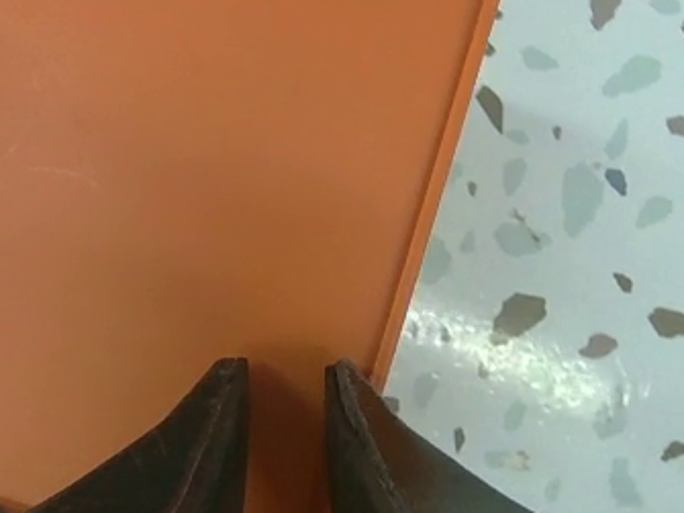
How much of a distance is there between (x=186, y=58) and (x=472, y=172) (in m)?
0.175

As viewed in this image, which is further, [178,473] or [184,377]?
[184,377]

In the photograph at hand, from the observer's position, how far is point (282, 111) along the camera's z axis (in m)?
0.148

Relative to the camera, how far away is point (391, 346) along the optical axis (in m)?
0.149

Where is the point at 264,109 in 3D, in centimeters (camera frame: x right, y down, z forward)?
(-1.4, -2.7, 14.8)

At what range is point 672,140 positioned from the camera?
0.309 meters

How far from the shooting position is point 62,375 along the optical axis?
142 millimetres

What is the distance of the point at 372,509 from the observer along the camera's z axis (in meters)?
0.080

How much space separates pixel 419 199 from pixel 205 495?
82 mm

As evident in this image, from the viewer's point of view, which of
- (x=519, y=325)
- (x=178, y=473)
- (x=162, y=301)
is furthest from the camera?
(x=519, y=325)

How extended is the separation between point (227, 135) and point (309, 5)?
0.029 m

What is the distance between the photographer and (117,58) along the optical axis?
0.146 m

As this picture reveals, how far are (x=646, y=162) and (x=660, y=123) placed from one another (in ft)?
0.051

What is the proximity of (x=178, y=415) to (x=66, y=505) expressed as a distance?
0.106 feet

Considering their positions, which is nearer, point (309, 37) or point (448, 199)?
point (309, 37)

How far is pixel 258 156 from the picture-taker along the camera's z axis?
14.7cm

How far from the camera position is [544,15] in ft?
1.011

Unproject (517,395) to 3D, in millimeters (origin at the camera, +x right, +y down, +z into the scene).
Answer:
(65, 52, 301)

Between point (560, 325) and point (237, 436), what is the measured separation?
21.4 centimetres

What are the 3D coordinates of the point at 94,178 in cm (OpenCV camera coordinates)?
(-4.5, -1.4, 14.4)

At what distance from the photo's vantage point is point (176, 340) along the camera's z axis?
14.5 centimetres

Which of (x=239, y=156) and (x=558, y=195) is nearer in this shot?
(x=239, y=156)

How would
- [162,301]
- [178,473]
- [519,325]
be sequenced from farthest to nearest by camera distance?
[519,325] > [162,301] > [178,473]
